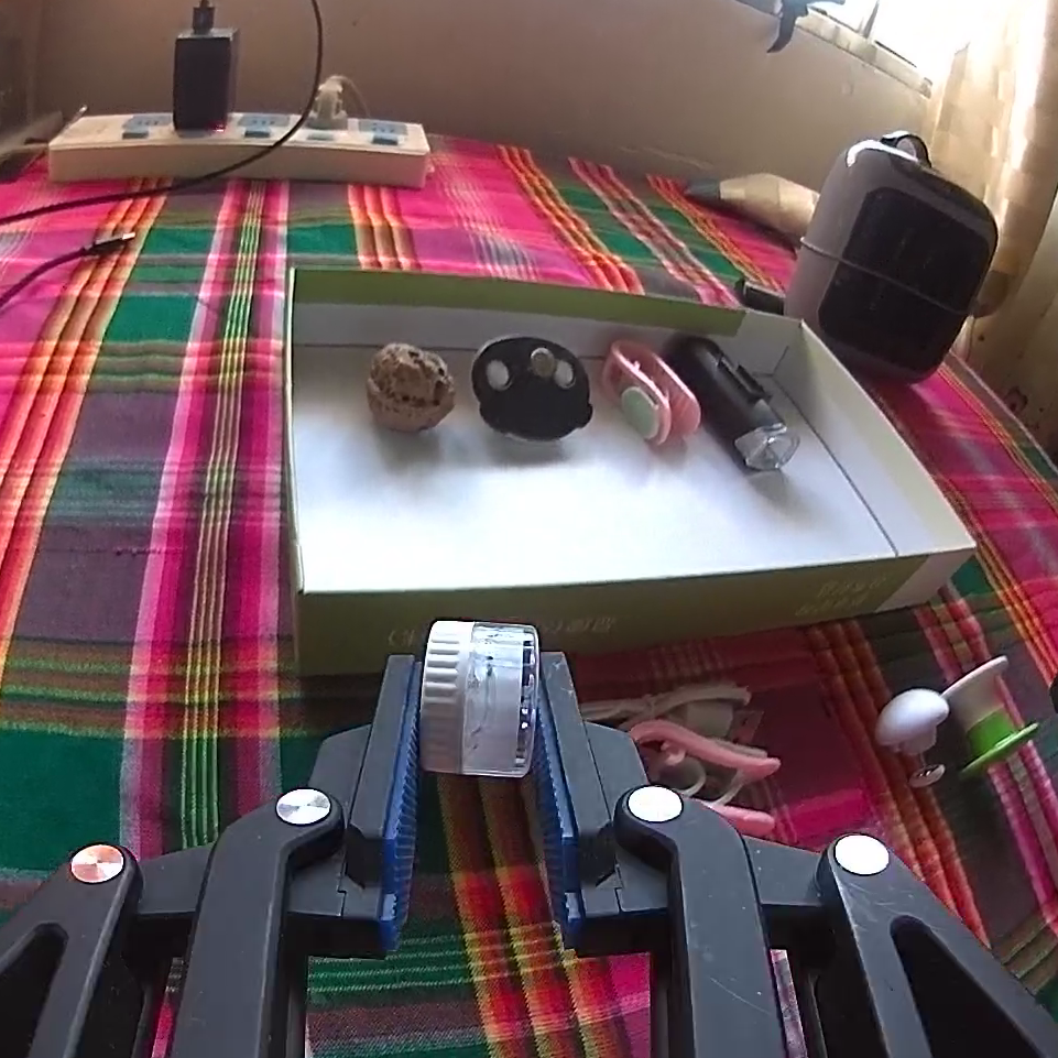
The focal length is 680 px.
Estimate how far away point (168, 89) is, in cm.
47.9
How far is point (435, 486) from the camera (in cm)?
22.0
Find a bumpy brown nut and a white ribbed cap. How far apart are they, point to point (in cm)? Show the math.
Bumpy brown nut: pixel (408, 384), depth ≈ 21.7 cm
White ribbed cap: pixel (480, 699), depth ≈ 10.7 cm
Gap across the image ≈ 7.3 cm
Depth gap = 21.7 - 10.7 = 11.0 cm
Straight-line distance = √(gap across the image² + depth gap²) = √(7.3² + 11.0²) = 13.2 cm
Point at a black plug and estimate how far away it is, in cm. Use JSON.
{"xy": [204, 77], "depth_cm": 34.5}
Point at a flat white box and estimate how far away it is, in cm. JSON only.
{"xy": [582, 525], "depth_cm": 22.1}
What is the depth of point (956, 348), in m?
0.509
